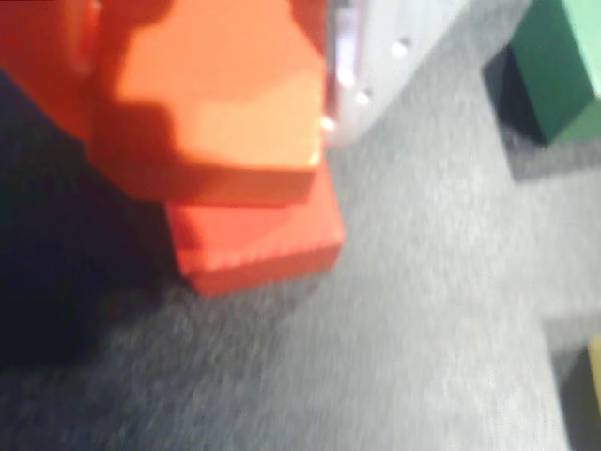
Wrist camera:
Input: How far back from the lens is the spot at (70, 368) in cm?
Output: Approximately 7.1 centimetres
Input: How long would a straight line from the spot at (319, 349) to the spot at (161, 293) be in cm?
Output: Approximately 2.0 centimetres
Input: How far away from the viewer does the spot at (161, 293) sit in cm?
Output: Approximately 7.4 centimetres
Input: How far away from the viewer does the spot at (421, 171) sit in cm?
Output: Approximately 7.8 centimetres
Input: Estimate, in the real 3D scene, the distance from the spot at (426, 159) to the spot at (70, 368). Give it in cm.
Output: Approximately 5.1 centimetres
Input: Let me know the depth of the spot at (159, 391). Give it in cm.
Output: Approximately 7.1 centimetres
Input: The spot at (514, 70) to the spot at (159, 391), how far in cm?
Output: Approximately 6.1 centimetres
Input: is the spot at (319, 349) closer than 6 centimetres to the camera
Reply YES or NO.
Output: NO
